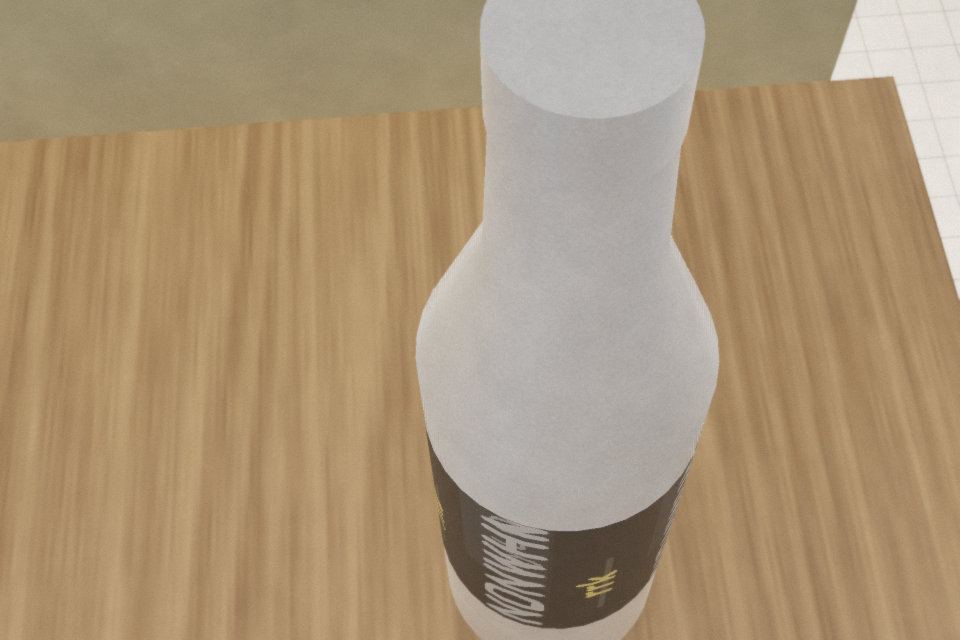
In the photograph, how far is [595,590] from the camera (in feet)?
0.973

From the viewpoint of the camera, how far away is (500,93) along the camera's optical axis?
0.549 ft

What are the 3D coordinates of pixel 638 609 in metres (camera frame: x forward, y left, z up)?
(0.348, -0.044, -0.080)

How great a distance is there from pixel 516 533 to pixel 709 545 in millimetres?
127

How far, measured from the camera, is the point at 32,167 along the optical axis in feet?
1.458

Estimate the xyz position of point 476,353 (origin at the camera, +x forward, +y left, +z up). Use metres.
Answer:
(0.224, 0.001, -0.006)

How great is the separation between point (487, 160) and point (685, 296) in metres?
0.053

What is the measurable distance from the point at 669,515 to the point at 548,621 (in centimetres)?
5.2

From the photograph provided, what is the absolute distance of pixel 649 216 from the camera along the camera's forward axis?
0.188m

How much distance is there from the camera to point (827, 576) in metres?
0.368

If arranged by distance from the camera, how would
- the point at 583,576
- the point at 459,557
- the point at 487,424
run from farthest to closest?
the point at 459,557
the point at 583,576
the point at 487,424

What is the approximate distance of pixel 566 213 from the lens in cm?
18.2

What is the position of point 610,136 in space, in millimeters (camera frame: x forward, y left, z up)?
(165, -17, 24)

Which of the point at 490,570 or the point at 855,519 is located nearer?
the point at 490,570

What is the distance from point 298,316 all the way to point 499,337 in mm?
206

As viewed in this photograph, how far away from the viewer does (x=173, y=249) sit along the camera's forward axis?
16.80 inches

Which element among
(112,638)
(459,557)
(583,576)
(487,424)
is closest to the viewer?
(487,424)

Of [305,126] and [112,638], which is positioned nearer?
[112,638]

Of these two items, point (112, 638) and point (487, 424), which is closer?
point (487, 424)

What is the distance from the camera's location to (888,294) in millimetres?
412

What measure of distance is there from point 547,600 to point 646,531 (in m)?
0.039

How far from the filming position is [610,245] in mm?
189
